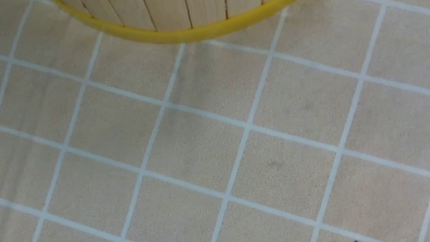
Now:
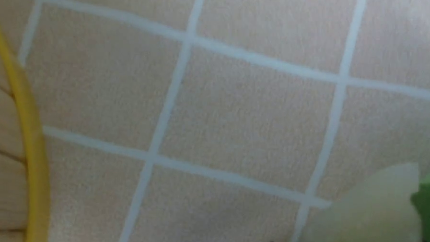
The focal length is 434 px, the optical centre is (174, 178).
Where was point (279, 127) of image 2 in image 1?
out of view
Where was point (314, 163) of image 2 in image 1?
out of view
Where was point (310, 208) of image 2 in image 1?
out of view
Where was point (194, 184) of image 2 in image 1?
out of view
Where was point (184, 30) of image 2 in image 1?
out of view
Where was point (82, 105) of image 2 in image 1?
out of view
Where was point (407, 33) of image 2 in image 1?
out of view
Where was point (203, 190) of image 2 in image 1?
out of view
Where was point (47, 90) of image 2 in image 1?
out of view
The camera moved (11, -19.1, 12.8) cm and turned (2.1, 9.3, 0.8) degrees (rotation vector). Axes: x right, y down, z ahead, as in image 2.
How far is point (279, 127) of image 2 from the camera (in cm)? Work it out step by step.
Match in image 1: out of view, so can't triangulate
Estimated depth ≈ 13.6 cm
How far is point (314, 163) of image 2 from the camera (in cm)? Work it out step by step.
Match in image 1: out of view, so can't triangulate
Estimated depth ≈ 13.5 cm
